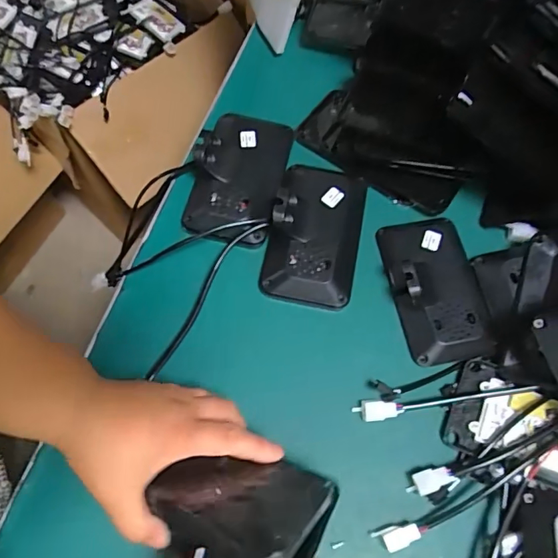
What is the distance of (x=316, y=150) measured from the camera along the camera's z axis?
560mm

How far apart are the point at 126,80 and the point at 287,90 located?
40.6cm

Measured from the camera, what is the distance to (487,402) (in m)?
0.450

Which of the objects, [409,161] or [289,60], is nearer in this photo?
[409,161]

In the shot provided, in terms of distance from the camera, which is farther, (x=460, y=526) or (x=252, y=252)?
(x=252, y=252)

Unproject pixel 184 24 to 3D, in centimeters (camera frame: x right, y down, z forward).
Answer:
(-20.6, -55.7, 106.0)

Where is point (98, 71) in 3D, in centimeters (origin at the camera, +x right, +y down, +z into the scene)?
(-36.7, -42.1, 98.4)

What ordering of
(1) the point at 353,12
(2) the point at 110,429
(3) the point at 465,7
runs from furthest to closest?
(1) the point at 353,12 > (3) the point at 465,7 > (2) the point at 110,429

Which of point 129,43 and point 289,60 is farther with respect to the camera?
point 129,43

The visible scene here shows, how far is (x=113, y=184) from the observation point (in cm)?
95.2

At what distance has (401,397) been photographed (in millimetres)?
451

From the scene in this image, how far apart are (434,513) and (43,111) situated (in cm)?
88.6

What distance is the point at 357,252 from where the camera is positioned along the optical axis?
50.8cm

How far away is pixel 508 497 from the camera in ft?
1.351

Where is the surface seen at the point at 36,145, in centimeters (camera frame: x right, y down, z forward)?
(-50.3, -27.6, 100.3)

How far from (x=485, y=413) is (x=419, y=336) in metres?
0.090

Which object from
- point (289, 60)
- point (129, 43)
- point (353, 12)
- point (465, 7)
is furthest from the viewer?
point (129, 43)

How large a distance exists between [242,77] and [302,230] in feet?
1.194

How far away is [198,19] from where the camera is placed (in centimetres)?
106.4

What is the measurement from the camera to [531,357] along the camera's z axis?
461mm

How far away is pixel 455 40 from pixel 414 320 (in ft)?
0.934

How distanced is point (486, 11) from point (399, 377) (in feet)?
1.198

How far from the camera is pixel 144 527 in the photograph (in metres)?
0.337
